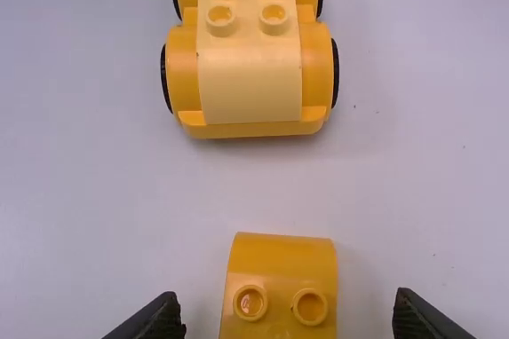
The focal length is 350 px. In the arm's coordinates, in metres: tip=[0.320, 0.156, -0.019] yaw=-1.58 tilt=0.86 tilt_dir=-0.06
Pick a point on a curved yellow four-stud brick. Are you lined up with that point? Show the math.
Curved yellow four-stud brick: pixel (278, 337)
Spot straight below the gripper: (287, 310)
Error right in the image: about -0.002 m
Error up in the image: about -0.007 m
Image right, in the arm's axes = (cos(yaw), sin(yaw)) = (cos(-1.58), sin(-1.58)) = (-0.009, -1.000)
Image up, in the arm's axes = (-sin(yaw), cos(yaw)) = (1.000, -0.009)
Move = error right * image right + error up * image up = -0.002 * (-0.009, -1.000) + (-0.007) * (1.000, -0.009) = (-0.007, 0.002) m
Target = tip + move = (0.320, 0.156) + (-0.007, 0.002) = (0.313, 0.158) m
Distance to move = sqrt((-0.007)^2 + 0.002^2) = 0.007 m
Lined up (within 0.02 m)? 0.007 < 0.02, so yes
